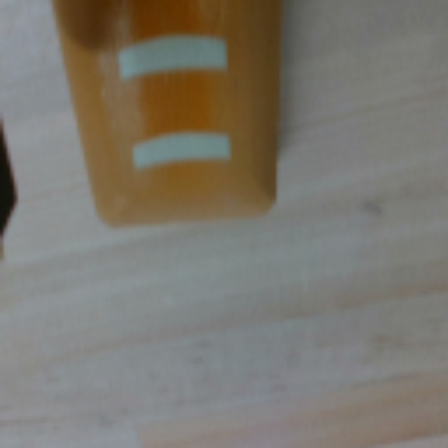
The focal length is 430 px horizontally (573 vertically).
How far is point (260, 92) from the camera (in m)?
0.10
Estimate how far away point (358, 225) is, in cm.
13.9
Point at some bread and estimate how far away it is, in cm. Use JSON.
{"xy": [166, 106], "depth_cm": 9.0}
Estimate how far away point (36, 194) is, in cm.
13.1
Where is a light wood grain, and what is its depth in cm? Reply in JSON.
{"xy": [264, 334], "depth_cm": 16.2}
